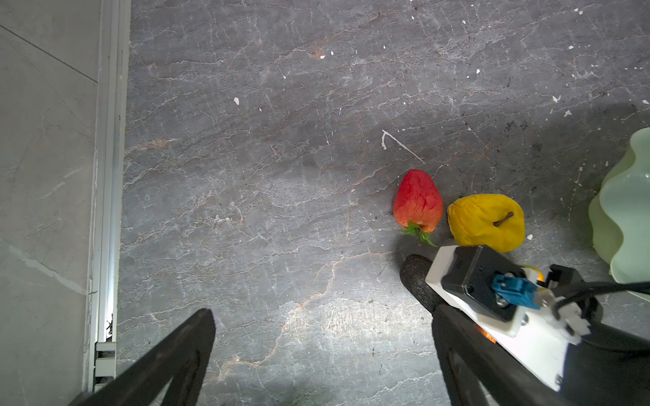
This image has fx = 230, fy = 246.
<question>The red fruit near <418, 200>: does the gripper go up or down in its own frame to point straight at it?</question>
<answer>The gripper should go down.</answer>
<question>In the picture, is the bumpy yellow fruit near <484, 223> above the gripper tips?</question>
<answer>Yes.</answer>
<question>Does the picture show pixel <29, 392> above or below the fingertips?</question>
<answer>In the picture, pixel <29, 392> is below the fingertips.</answer>
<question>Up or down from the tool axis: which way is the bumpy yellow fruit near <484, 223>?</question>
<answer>It's down in the gripper's frame.</answer>
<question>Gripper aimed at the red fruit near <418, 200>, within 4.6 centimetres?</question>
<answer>No</answer>
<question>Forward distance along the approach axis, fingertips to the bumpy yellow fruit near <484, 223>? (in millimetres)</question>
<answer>That'd be 137 millimetres.</answer>
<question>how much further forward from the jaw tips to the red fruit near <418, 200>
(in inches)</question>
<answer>Approximately 6.4 inches.</answer>
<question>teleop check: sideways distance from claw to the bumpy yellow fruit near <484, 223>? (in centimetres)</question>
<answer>Around 16.9 centimetres to the right.</answer>
